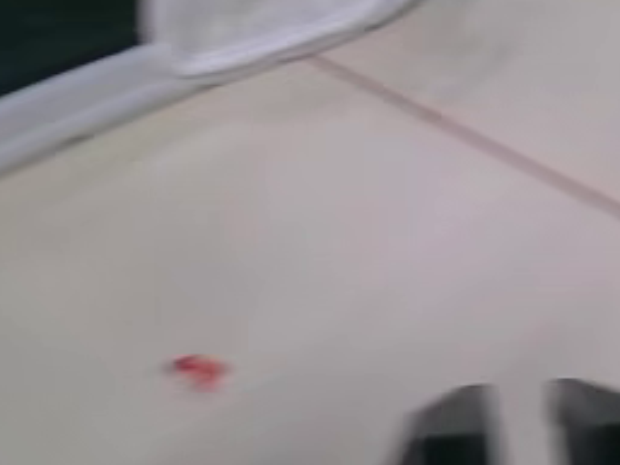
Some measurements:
distance from camera to point (x=418, y=128) = 30.5 cm.
distance between point (x=160, y=54) and point (x=570, y=25) = 16.5 cm.
point (x=88, y=278) camera range = 24.1 cm.
real distance point (x=418, y=128) to point (x=27, y=403) = 15.1 cm.
depth reading for point (x=160, y=54) = 30.4 cm.
viewer distance to point (x=570, y=25) = 37.3 cm.
camera-to-point (x=131, y=446) distance = 20.4 cm.
point (x=27, y=403) depth from viewpoint = 21.1 cm.
